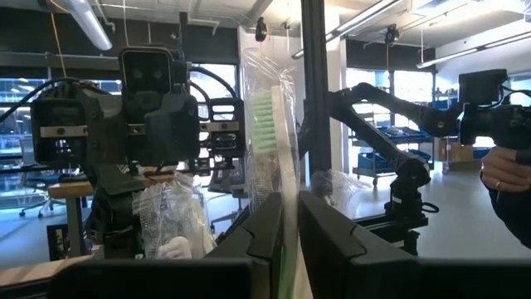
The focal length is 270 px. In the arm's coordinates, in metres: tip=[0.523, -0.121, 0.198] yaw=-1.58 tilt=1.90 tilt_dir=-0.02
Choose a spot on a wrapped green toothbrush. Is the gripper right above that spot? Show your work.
Wrapped green toothbrush: pixel (270, 142)
Where the gripper would land: (292, 198)
Error right in the image ≈ -0.007 m
Error up in the image ≈ 0.010 m
Image right, in the arm's axes = (cos(yaw), sin(yaw)) = (cos(-1.58), sin(-1.58)) = (-0.009, -1.000)
Image up, in the arm's axes = (-sin(yaw), cos(yaw)) = (1.000, -0.009)
Move = error right · image right + error up · image up = -0.007 · (-0.009, -1.000) + 0.010 · (1.000, -0.009) = (0.010, 0.007) m
Goal = tip + move = (0.523, -0.121) + (0.010, 0.007) = (0.533, -0.114) m
Length of the move = √(0.010² + 0.007²) = 0.012 m
Lined up (within 0.02 m)? 0.012 < 0.02, so yes
